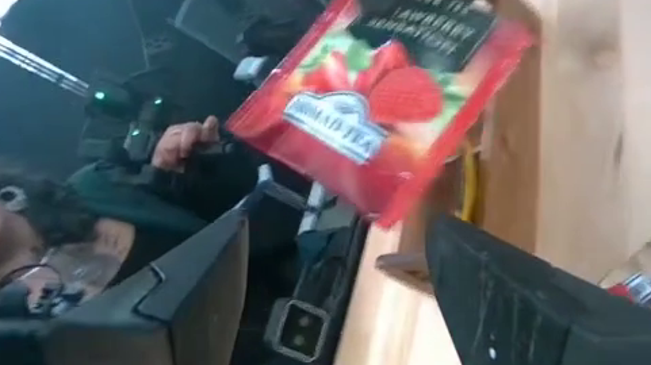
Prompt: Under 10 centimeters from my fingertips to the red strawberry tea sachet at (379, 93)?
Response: yep

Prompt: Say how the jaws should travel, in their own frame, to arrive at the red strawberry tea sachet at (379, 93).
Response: right: 1.4 centimeters, then up: 2.6 centimeters, then forward: 4.3 centimeters

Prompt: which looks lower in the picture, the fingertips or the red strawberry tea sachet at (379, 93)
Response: the fingertips

